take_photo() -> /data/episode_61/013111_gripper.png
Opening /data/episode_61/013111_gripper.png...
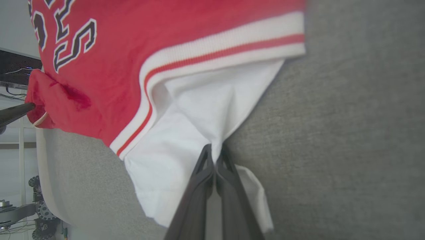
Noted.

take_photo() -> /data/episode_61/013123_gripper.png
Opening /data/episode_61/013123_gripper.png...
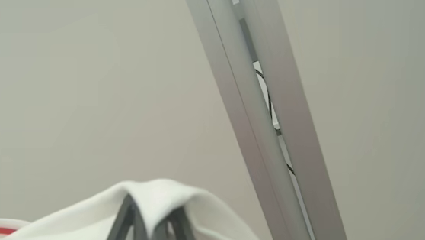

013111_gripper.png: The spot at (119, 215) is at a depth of 15 centimetres.
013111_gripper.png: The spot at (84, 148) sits 18 centimetres from the camera.
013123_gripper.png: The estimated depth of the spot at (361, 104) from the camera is 36 centimetres.
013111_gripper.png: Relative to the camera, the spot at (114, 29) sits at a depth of 12 centimetres.
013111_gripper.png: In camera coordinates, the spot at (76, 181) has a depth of 20 centimetres.
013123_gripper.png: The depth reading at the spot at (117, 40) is 41 centimetres.
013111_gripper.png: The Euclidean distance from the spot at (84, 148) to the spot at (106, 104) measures 9 centimetres.
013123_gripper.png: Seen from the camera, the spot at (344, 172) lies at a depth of 39 centimetres.
